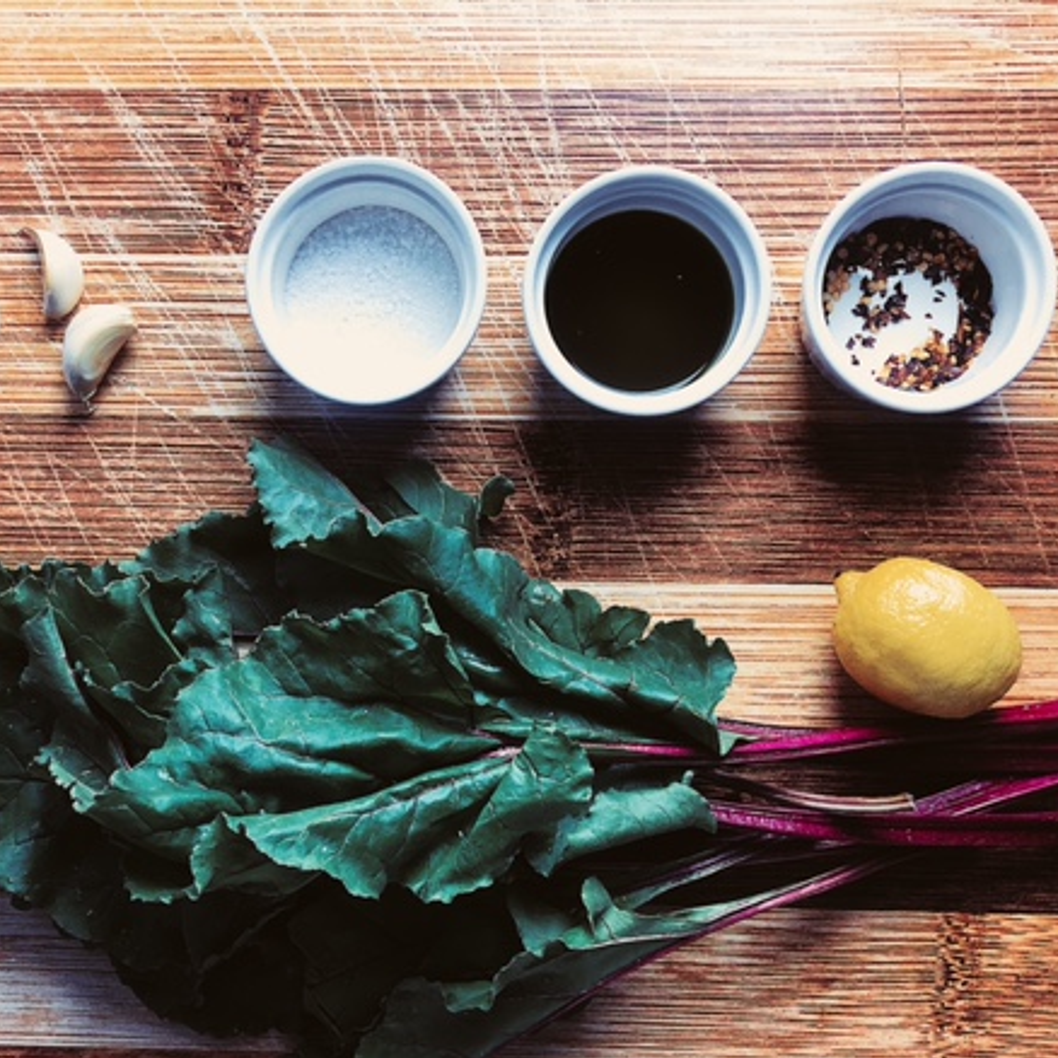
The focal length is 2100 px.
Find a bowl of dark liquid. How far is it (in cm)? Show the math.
Position in the image: (646, 291)
Endpoints: (566, 387), (725, 194)
Span in the image = sqrt((725 - 566)^2 + (387 - 194)^2) = 250 px
Actual span ≈ 7.7 cm
Distance from the camera = focal length * actual span / span in the image = 2100 * 7.7 / 250 = 64.7 cm
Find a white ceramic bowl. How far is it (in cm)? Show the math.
Position in the image: (996, 250)
Endpoints: (815, 363), (1037, 216)
Span in the image = sqrt((1037 - 815)^2 + (363 - 216)^2) = 266 px
Actual span ≈ 8.1 cm
Distance from the camera = focal length * actual span / span in the image = 2100 * 8.1 / 266 = 63.9 cm
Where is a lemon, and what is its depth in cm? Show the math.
Position in the image: (926, 638)
Endpoints: (839, 600), (1015, 677)
Span in the image = sqrt((1015 - 839)^2 + (677 - 600)^2) = 192 px
Actual span ≈ 5.7 cm
Distance from the camera = focal length * actual span / span in the image = 2100 * 5.7 / 192 = 62.3 cm
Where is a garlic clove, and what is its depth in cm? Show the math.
Position in the image: (95, 346)
Endpoints: (76, 397), (114, 305)
Span in the image = sqrt((114 - 76)^2 + (397 - 305)^2) = 100 px
Actual span ≈ 3.1 cm
Distance from the camera = focal length * actual span / span in the image = 2100 * 3.1 / 100 = 65.1 cm
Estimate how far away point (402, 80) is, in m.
0.671
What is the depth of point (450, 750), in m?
0.596
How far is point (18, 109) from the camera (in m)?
0.673
